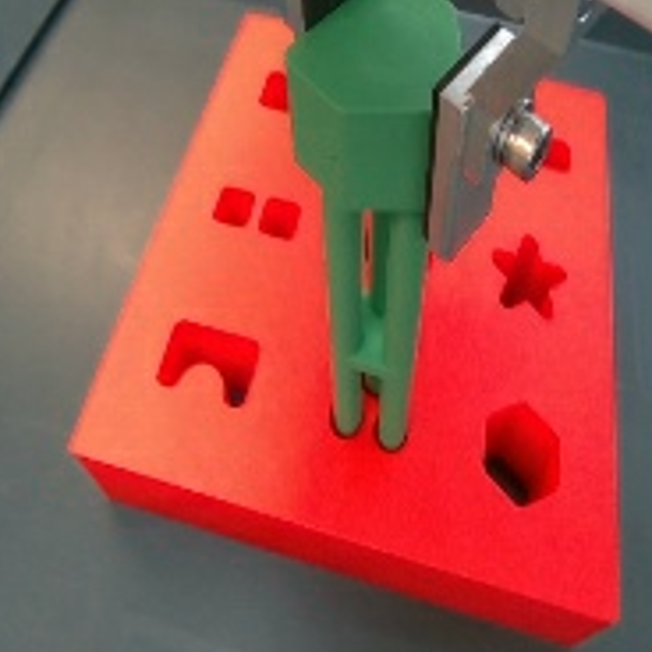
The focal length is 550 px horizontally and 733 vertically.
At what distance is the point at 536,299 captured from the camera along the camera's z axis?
28.5cm

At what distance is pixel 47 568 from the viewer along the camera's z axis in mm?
267

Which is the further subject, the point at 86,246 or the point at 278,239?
the point at 86,246

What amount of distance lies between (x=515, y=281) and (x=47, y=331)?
25.7 cm

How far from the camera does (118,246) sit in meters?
0.335

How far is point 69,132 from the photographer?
36.9 cm

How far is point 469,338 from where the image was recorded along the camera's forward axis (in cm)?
25.5

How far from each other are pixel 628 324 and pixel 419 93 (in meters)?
0.250

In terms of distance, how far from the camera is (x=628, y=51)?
0.401 meters

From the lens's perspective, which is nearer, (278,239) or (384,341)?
(384,341)

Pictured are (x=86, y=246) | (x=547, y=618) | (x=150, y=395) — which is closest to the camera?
(x=547, y=618)

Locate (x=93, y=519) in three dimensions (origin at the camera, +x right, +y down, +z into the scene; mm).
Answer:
(-110, 69, 275)

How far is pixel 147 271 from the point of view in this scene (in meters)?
0.271

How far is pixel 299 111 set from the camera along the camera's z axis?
13.7cm

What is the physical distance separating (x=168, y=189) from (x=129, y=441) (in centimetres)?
15.1

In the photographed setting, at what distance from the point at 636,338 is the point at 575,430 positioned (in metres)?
0.106

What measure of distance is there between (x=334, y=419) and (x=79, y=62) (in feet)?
0.954

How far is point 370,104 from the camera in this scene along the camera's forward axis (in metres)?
0.121

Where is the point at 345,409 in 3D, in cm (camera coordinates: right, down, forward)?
(0.8, 2.5, 22.4)

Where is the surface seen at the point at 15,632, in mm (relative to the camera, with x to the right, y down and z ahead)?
(-136, 101, 258)

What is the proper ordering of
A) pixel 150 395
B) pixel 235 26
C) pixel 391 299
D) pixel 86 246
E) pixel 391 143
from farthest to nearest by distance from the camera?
pixel 235 26, pixel 86 246, pixel 150 395, pixel 391 299, pixel 391 143

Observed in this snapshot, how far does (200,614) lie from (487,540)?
0.131 meters

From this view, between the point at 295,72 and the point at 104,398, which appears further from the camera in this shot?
the point at 104,398
